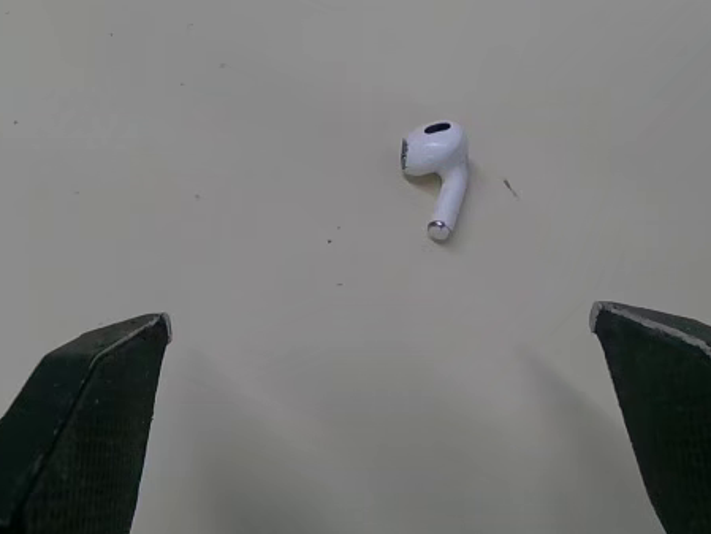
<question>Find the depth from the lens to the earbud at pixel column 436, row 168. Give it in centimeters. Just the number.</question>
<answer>15.6</answer>
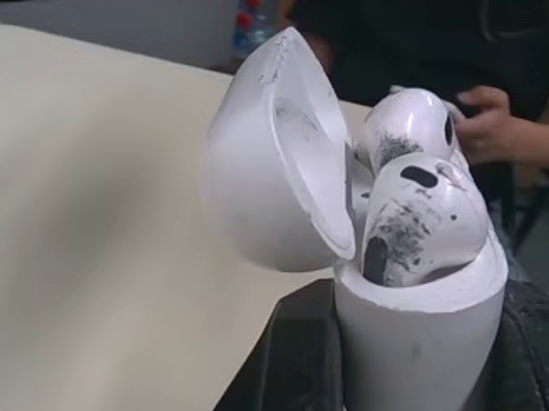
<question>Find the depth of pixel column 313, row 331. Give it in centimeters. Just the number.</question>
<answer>7.2</answer>
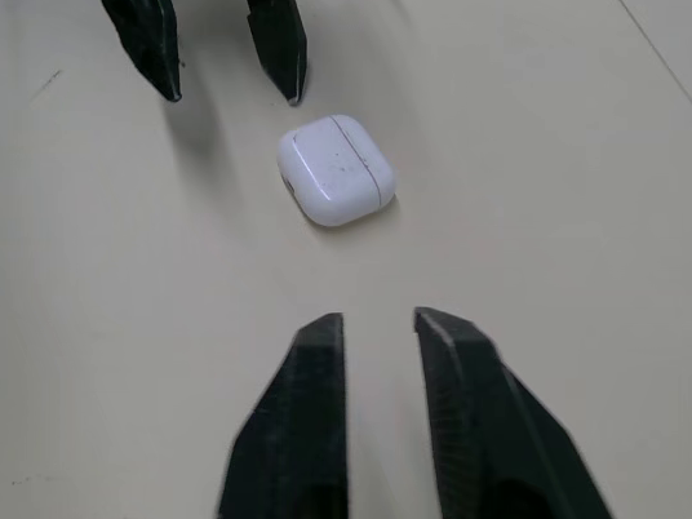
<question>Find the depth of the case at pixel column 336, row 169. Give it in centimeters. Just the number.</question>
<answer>21.6</answer>
